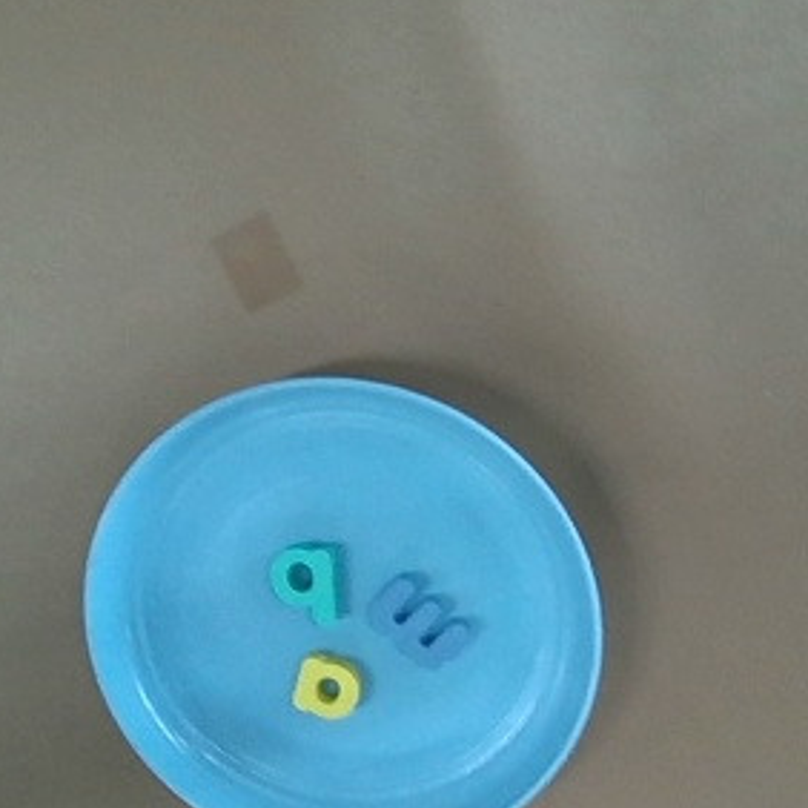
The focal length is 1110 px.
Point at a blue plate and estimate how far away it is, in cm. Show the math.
Pixel: (368, 471)
Edges: (87, 620), (600, 620)
Size in the image = 600 - 87 = 513 px
Physical size: about 19.6 cm
Distance = focal length * physical size / size in the image = 1110 * 19.6 / 513 = 42.4 cm
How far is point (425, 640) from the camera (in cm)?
43.6
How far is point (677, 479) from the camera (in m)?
0.410
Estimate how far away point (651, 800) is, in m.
0.455
